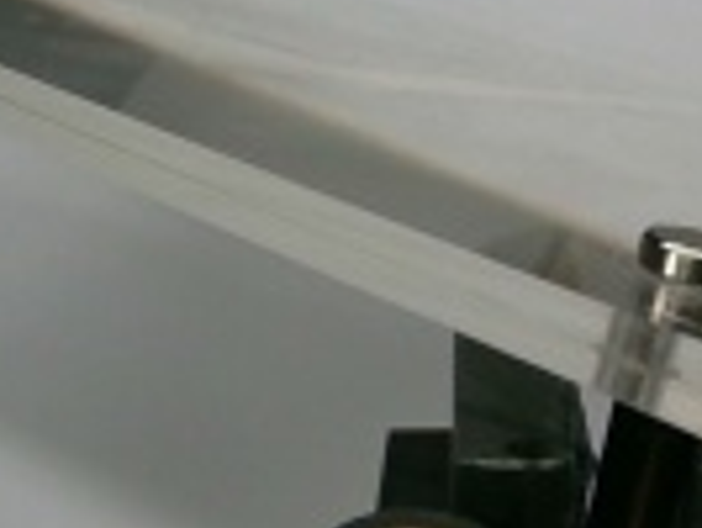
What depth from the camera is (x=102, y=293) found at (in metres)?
0.31

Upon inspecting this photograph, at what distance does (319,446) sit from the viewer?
258 millimetres

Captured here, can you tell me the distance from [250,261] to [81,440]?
0.212 ft

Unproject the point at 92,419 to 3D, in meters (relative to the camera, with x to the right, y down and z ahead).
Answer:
(-0.060, 0.037, 0.279)

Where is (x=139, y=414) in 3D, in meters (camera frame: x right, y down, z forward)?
(-0.048, 0.036, 0.277)

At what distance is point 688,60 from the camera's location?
1.089 ft

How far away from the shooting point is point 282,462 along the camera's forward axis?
25.7 centimetres

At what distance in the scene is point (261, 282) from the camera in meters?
0.30

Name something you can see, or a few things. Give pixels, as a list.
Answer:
- plate (176, 81)

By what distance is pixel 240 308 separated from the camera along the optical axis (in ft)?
0.97

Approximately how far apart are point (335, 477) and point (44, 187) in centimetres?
15.0

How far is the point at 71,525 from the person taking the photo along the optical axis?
257mm

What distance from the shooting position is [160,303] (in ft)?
1.00
